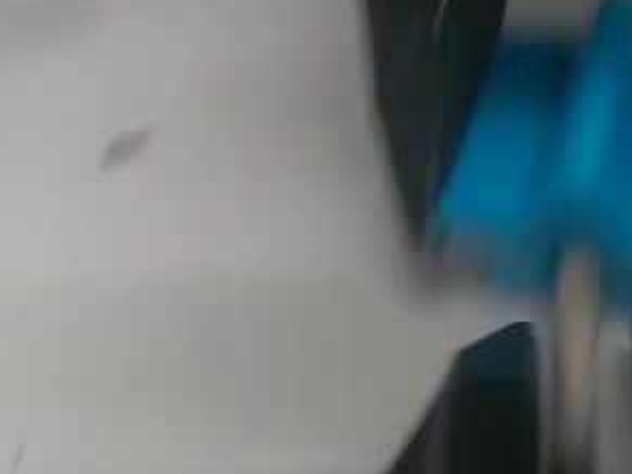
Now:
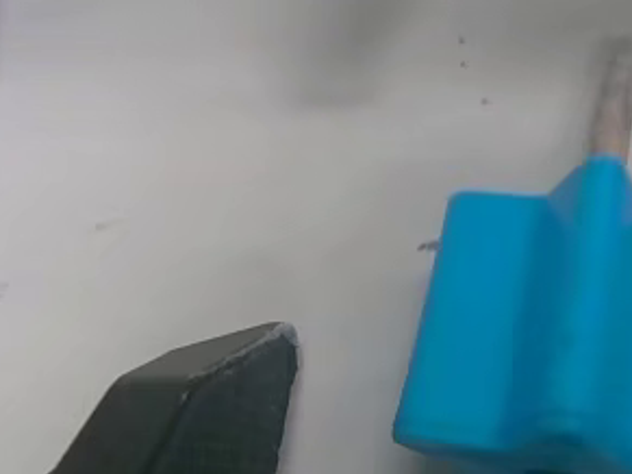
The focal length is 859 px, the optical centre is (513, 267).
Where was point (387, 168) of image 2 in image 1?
hidden
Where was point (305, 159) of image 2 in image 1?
hidden
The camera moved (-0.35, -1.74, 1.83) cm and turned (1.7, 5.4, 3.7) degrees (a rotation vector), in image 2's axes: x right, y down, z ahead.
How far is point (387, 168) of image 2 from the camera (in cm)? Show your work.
In image 1: hidden, so can't triangulate
Depth by eye ≈ 12.0 cm
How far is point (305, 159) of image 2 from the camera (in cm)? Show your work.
In image 1: hidden, so can't triangulate
Depth by eye ≈ 12.1 cm
